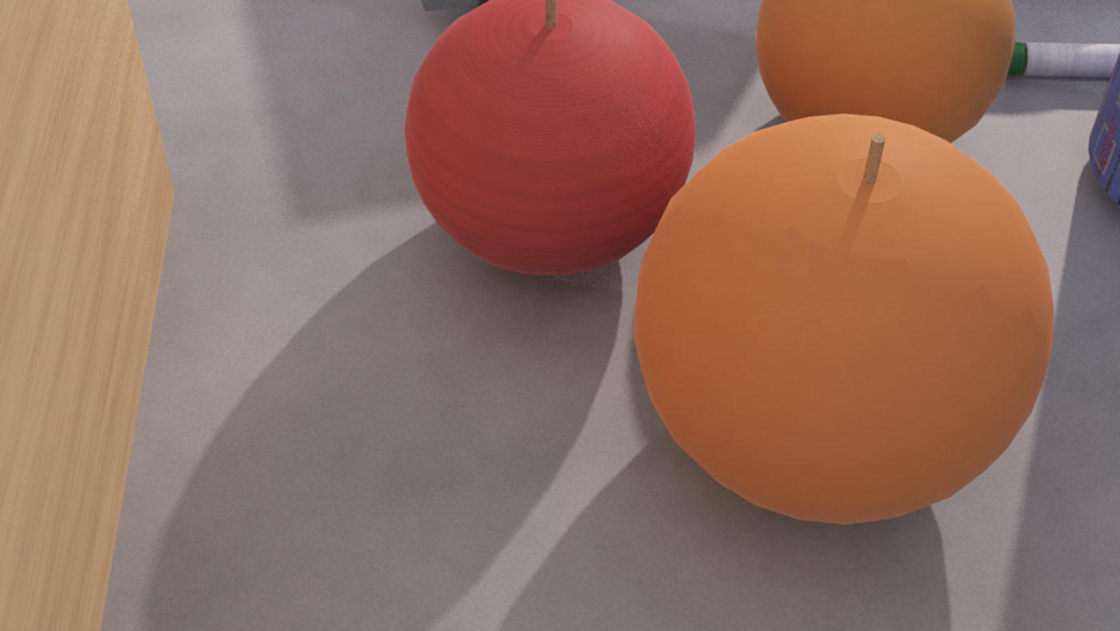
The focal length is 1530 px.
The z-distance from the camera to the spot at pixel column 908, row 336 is 269 millimetres.
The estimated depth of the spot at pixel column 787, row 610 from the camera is 307 millimetres.
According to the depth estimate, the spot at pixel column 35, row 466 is 264 millimetres from the camera.
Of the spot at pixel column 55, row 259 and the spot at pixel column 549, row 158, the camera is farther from the spot at pixel column 549, row 158.
